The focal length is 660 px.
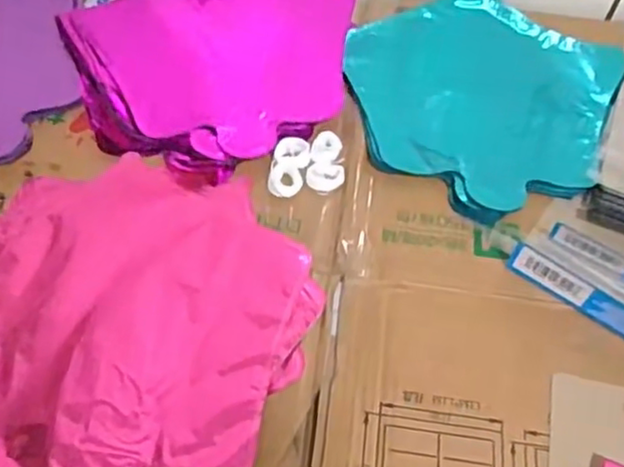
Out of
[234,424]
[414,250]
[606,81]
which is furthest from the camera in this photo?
[606,81]

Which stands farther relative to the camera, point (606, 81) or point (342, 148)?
point (606, 81)

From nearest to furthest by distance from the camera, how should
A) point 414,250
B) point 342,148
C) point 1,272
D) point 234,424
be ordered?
1. point 234,424
2. point 1,272
3. point 414,250
4. point 342,148

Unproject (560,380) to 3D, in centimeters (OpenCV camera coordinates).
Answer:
(15.4, 9.2, 41.4)

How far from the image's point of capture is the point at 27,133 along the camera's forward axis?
51.1cm

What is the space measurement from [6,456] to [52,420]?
31mm

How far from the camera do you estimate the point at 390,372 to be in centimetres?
41.3

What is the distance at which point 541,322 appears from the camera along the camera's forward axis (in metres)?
0.438

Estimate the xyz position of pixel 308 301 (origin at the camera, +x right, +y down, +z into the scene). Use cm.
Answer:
(-0.3, 4.5, 42.8)

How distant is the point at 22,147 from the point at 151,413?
251mm

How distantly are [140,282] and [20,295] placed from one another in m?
0.077

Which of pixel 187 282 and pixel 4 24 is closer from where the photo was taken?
pixel 187 282

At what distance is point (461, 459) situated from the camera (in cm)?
38.6

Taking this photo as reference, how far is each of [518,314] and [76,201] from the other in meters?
0.319

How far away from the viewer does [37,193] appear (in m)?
0.475

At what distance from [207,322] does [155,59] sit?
27.1cm

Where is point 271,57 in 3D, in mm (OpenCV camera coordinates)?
(-37, -153, 582)

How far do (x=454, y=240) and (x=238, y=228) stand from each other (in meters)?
0.154

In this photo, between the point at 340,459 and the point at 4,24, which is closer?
the point at 340,459

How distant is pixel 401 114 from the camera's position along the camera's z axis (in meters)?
0.545

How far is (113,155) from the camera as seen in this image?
502mm

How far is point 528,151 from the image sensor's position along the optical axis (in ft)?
1.696

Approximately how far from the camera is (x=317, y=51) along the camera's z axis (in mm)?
585
